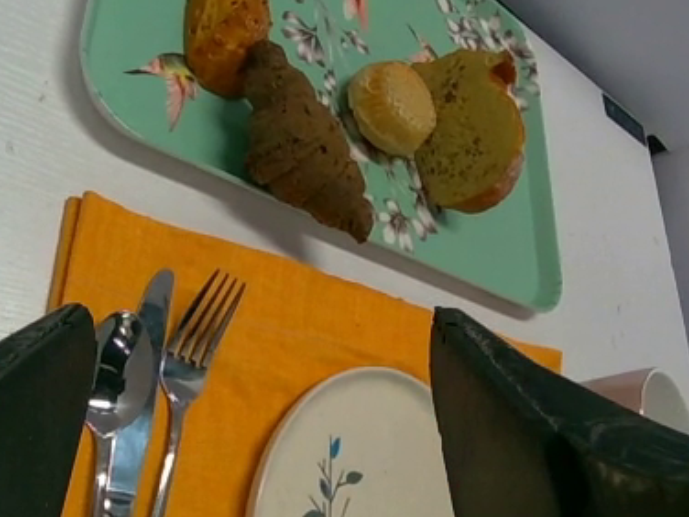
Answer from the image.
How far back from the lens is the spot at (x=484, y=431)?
112 millimetres

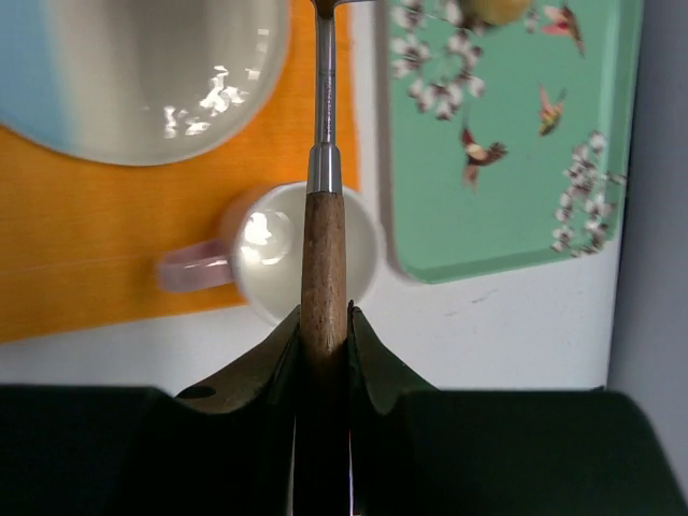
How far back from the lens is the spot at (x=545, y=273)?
469 millimetres

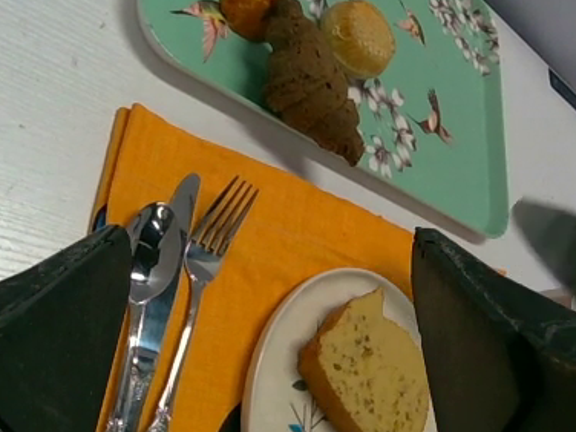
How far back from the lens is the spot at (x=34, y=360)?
94 millimetres

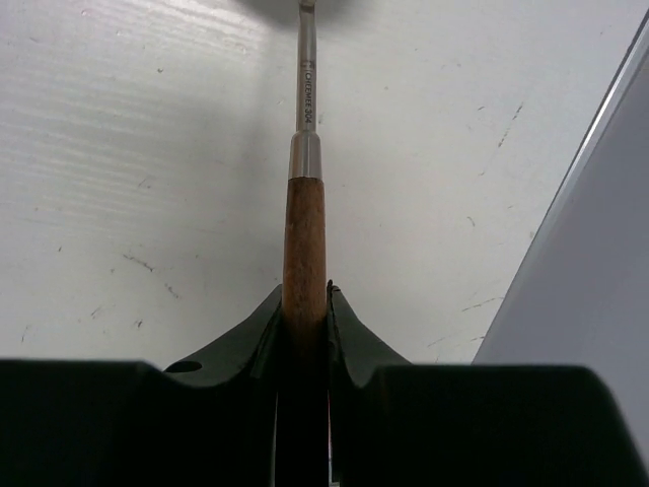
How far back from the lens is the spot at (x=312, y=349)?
102 millimetres

